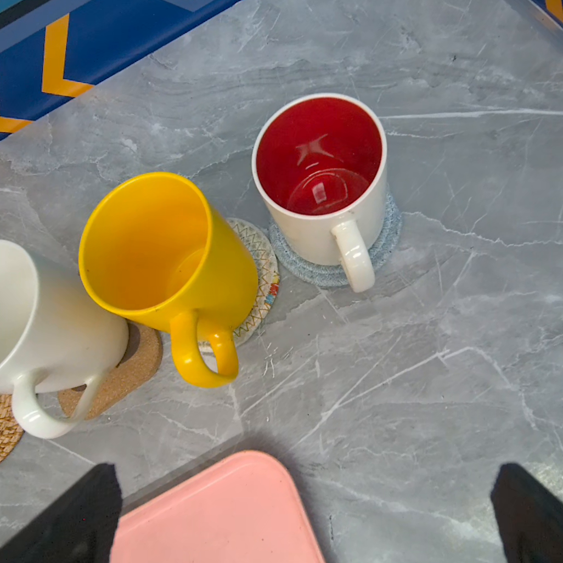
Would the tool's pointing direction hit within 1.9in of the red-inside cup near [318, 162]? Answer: yes
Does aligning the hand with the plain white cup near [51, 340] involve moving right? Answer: no
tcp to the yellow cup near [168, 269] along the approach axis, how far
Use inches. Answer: 7.7in
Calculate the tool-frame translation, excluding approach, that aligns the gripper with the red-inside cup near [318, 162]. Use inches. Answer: 0.4in to the right, 1.2in up
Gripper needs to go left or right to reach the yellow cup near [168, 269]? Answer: left
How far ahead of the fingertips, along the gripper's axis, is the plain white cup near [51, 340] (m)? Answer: 0.113m
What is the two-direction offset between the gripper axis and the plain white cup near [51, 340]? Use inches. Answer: 5.8in to the left, 1.6in down
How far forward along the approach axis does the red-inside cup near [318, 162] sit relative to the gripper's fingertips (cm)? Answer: 22.4cm
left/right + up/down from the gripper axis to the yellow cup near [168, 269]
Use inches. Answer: 4.2in to the left, 1.6in down
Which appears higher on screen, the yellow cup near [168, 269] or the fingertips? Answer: the yellow cup near [168, 269]
